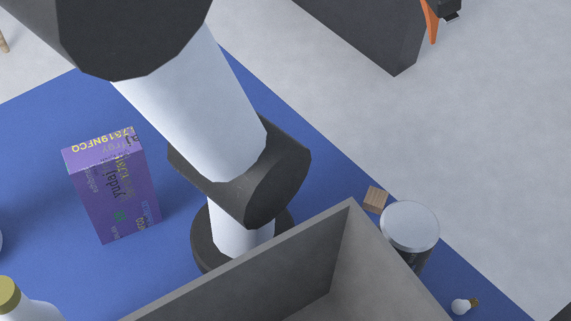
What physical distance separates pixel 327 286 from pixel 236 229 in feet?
0.478

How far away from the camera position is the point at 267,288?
0.605m

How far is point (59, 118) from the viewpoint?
904mm

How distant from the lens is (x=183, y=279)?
74.6 cm

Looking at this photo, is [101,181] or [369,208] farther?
[369,208]

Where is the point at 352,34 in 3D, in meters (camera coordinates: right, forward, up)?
(0.272, 2.266, 0.511)

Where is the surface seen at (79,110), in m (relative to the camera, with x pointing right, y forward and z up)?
(-0.337, 0.916, 0.082)

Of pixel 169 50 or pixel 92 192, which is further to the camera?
pixel 92 192

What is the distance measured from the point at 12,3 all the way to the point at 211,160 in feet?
0.828

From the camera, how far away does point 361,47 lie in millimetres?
2267

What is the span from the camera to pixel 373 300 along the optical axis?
0.619 m

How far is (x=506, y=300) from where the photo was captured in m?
0.745

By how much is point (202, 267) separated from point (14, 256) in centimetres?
26.1

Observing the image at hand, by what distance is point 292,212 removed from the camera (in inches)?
32.09

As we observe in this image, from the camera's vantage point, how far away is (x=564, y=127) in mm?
2091

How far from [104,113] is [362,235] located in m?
0.529
